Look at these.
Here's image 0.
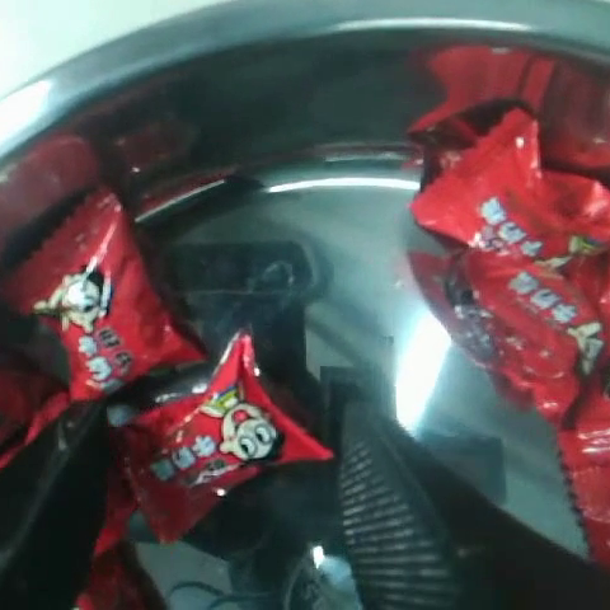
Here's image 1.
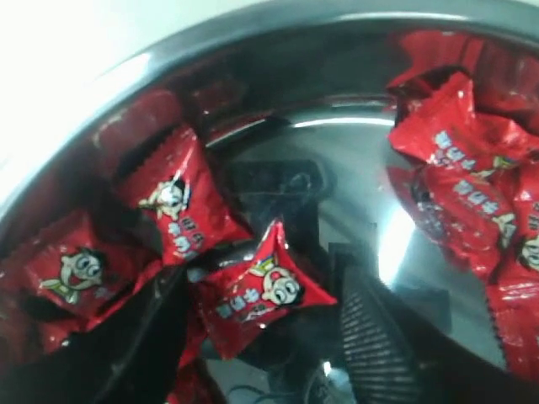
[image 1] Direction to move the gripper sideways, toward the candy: left.
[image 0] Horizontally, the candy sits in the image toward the left.
